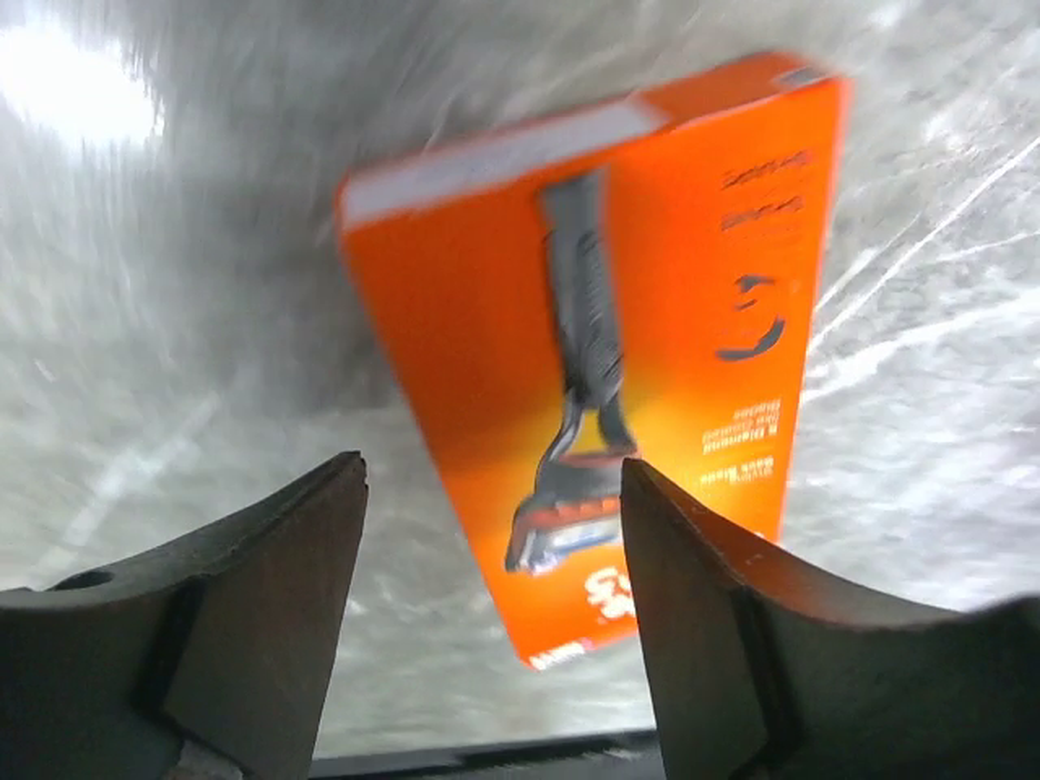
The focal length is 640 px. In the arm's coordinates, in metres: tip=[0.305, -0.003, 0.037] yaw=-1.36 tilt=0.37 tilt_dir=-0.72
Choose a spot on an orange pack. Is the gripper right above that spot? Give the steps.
Orange pack: at (587, 280)
Where the gripper would land: (485, 449)
Offset right in the picture ≈ 0.023 m
Offset up in the picture ≈ 0.043 m
Picture right, in the arm's axes = (cos(yaw), sin(yaw)) = (cos(-1.36), sin(-1.36)) = (0.209, -0.978)
Picture up, in the arm's axes = (-sin(yaw), cos(yaw)) = (0.978, 0.209)
Move = offset right × picture right + offset up × picture up = 0.023 × (0.209, -0.978) + 0.043 × (0.978, 0.209) = (0.047, -0.014) m
Goal = tip + move = (0.305, -0.003) + (0.047, -0.014) = (0.352, -0.017) m
Length of the move = √(0.047² + (-0.014)²) = 0.049 m
Lined up (within 0.02 m)? 0.049 ≥ 0.02, so no
